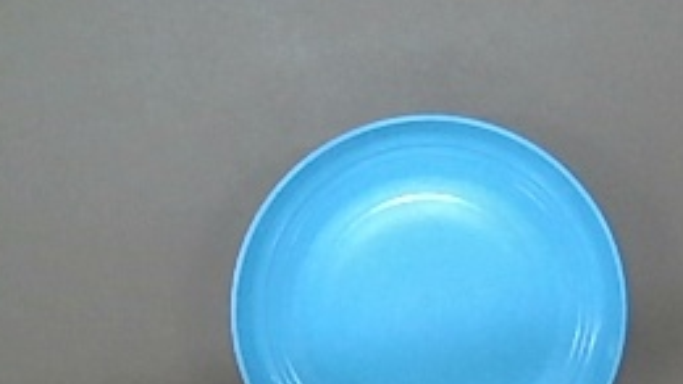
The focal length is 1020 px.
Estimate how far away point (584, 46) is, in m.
0.52
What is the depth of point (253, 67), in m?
0.52
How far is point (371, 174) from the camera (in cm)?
51.5
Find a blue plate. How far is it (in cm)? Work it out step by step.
Pixel: (429, 285)
Edges: (232, 310), (626, 310)
Apparent span = 626 − 232 = 394 px
True span ≈ 19.7 cm
Depth = focal length × true span / apparent span = 1020 × 19.7 / 394 = 51.0 cm
